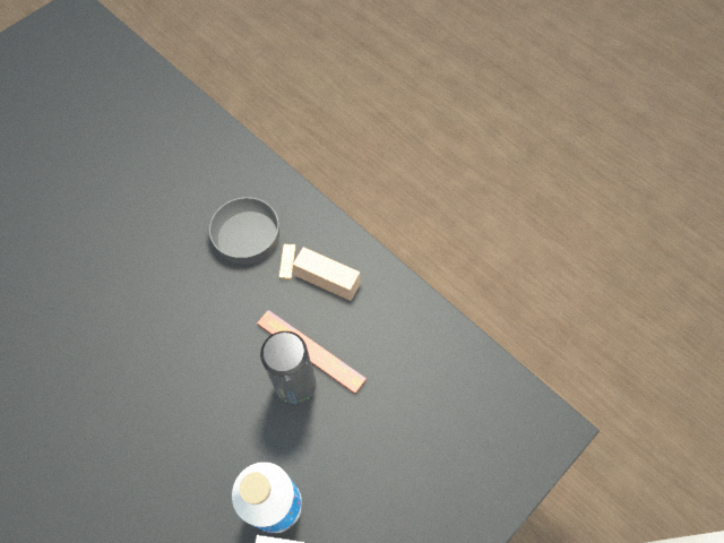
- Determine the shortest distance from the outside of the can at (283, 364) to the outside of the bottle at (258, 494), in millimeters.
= 90
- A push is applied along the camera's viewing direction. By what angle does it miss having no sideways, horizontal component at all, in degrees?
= 26
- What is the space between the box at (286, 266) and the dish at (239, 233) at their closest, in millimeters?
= 9
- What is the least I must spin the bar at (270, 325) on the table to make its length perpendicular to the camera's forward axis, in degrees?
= 36
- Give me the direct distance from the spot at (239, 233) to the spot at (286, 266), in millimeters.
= 92
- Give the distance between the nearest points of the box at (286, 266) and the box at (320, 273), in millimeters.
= 5
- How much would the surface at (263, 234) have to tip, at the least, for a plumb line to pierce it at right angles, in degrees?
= 0
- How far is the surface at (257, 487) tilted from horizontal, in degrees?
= 0
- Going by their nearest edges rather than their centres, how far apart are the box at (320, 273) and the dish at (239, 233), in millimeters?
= 43
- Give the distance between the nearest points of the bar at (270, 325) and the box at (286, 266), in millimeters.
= 51
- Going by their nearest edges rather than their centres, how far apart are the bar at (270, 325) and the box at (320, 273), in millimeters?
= 64
